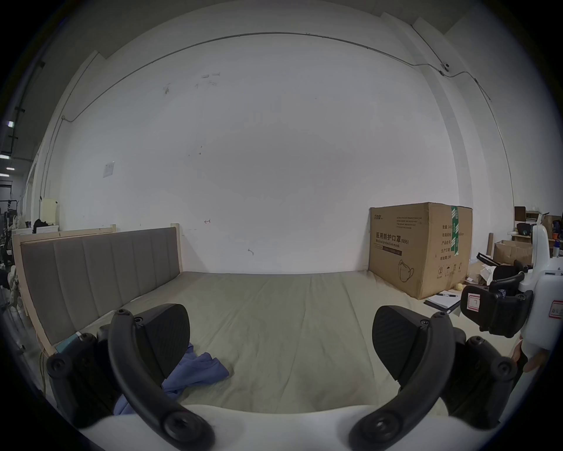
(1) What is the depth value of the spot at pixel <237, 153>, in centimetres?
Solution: 115.6
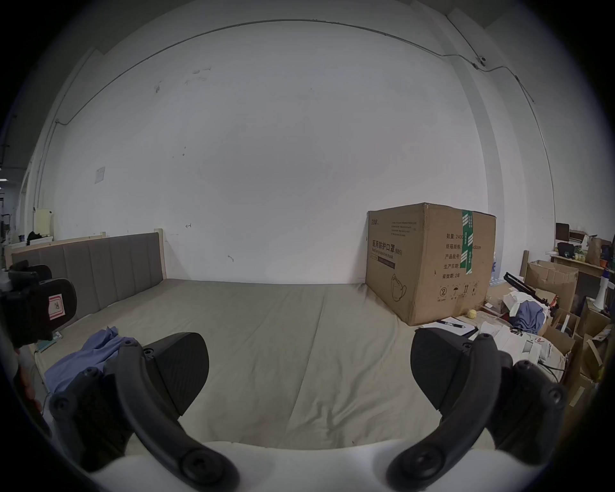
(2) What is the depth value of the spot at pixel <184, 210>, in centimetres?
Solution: 110.3
